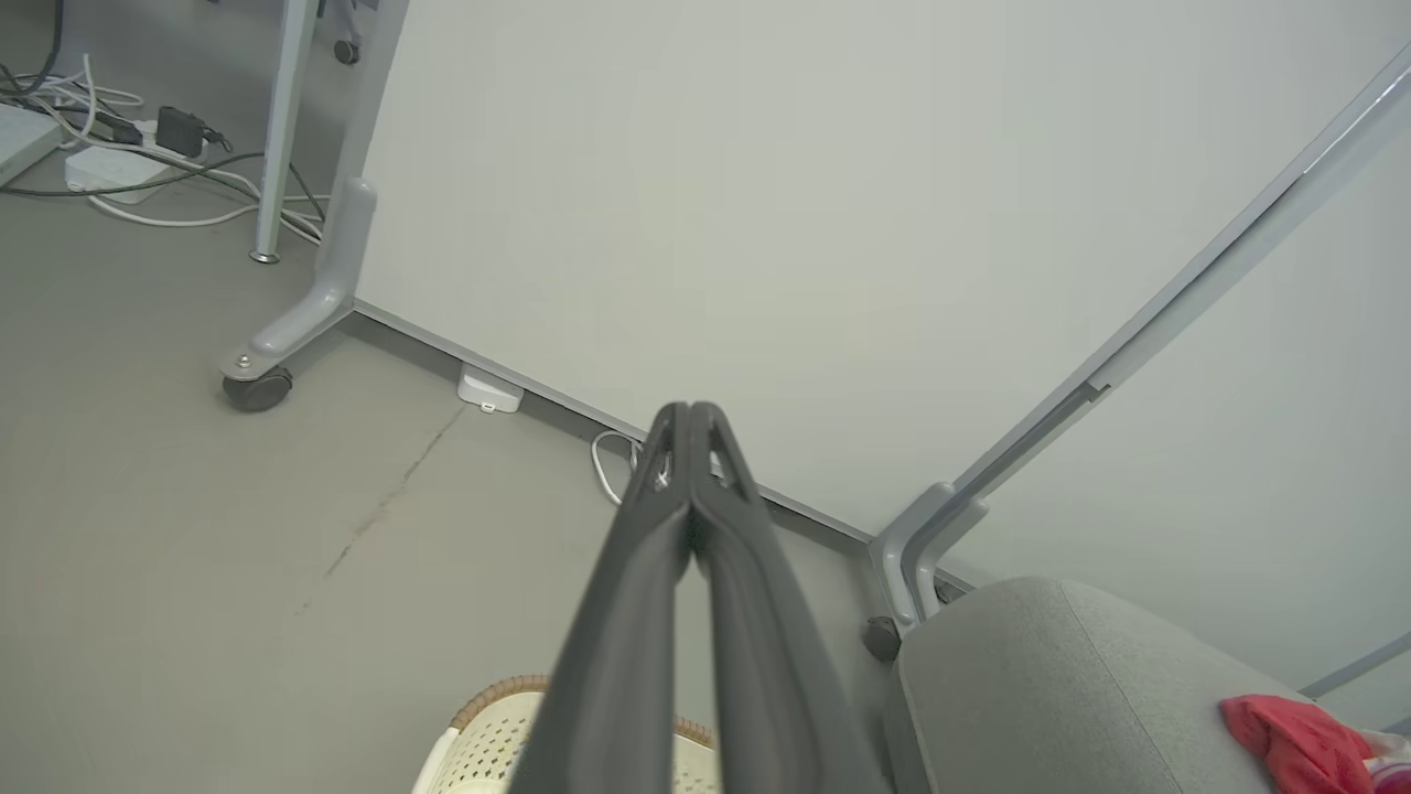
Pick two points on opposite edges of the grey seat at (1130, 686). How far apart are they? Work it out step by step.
Actual size ≈ 47.1 cm
Edge pixels: (892, 686), (1284, 686)
Size in the image = 1284 - 892 = 392 px
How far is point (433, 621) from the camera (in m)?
0.55
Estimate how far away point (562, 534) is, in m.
0.72
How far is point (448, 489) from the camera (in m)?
0.68
